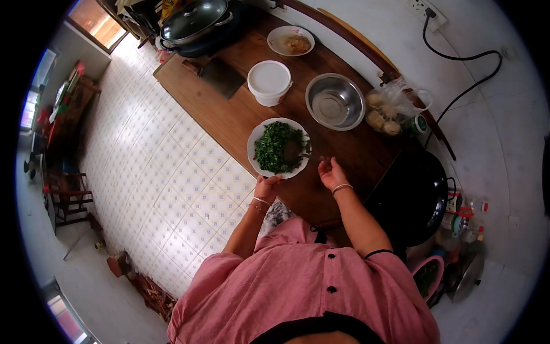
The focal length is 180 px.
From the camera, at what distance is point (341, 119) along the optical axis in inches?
23.13

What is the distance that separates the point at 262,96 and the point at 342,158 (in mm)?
340

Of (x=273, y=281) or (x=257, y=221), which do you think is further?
(x=257, y=221)

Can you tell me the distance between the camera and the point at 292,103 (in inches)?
23.69

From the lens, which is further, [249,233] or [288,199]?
[288,199]

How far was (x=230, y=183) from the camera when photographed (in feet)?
4.421

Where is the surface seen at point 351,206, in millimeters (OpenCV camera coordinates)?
(165, 79, 432)

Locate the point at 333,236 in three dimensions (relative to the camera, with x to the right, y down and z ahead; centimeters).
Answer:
(16.2, 21.4, 58.4)

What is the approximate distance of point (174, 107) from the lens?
1.302 m

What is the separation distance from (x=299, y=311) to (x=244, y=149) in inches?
20.69

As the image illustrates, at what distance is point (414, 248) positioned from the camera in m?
0.655

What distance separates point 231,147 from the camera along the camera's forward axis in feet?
1.951

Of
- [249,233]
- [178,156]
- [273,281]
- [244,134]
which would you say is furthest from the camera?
[178,156]

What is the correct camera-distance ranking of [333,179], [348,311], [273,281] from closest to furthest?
1. [348,311]
2. [273,281]
3. [333,179]

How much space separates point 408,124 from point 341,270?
1.853 feet

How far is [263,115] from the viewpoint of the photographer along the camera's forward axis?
0.594 metres

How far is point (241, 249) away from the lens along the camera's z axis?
0.417 m

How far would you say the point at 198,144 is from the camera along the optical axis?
4.325ft

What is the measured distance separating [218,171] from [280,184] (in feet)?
3.067

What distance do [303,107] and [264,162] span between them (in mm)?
252

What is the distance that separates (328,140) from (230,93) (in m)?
0.398

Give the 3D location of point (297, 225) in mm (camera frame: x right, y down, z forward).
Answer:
(31, 143, 505)

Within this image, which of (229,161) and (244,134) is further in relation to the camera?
(229,161)
